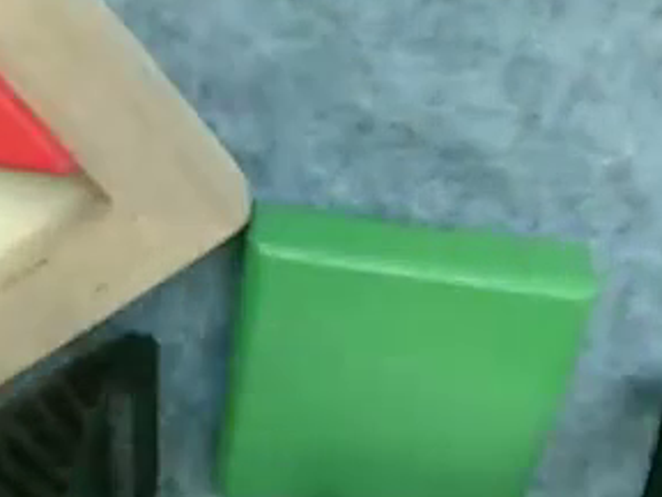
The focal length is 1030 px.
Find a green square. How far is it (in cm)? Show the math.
Location: (405, 355)
Edge pixels: (231, 347), (564, 393)
Size in the image = sqrt((564 - 231)**2 + (393 - 347)**2) = 336 px
True size ~ 3.6 cm
Distance = focal length * true size / size in the image = 1030 * 3.6 / 336 = 11.0 cm
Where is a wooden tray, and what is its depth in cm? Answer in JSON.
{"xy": [37, 47], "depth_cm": 9.6}
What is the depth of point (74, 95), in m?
0.098
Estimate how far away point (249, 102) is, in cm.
10.7
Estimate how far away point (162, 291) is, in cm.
11.8
